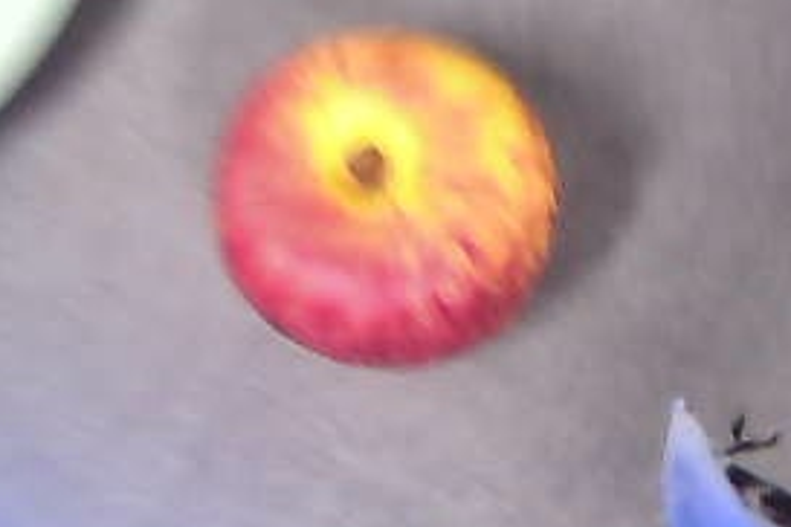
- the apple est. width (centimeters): 7.1
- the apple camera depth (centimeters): 26.9
